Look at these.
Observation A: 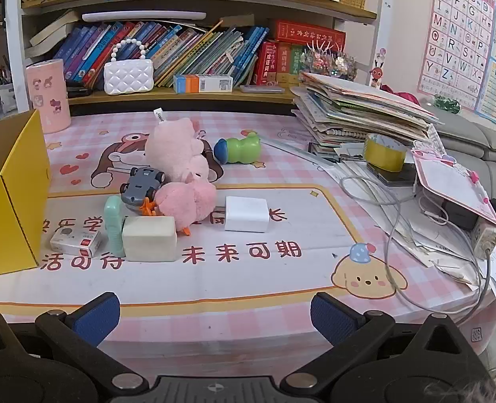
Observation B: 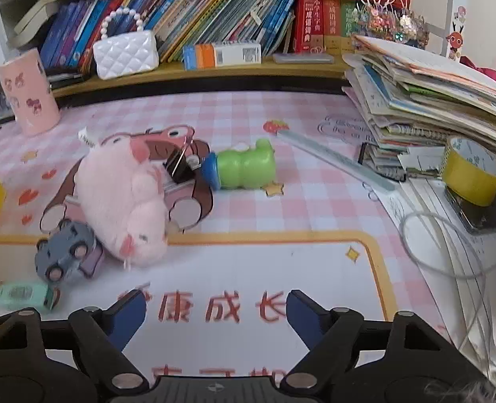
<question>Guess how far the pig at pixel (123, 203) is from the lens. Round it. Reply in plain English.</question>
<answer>The camera is separated from the pig at pixel (123, 203) by 21 cm.</answer>
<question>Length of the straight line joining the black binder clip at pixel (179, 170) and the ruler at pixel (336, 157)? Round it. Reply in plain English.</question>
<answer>A string stretched from the black binder clip at pixel (179, 170) to the ruler at pixel (336, 157) would measure 19 cm.</answer>
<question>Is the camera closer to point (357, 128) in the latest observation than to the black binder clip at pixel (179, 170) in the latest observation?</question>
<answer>no</answer>
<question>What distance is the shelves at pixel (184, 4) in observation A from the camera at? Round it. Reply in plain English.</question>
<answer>The estimated depth of the shelves at pixel (184, 4) in observation A from the camera is 65 cm.</answer>
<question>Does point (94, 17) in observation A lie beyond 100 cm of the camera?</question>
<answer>no</answer>
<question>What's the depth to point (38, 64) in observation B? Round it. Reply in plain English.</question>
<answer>The depth of point (38, 64) in observation B is 40 cm.</answer>
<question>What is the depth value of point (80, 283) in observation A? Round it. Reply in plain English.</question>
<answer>Point (80, 283) in observation A has a depth from the camera of 25 cm.</answer>
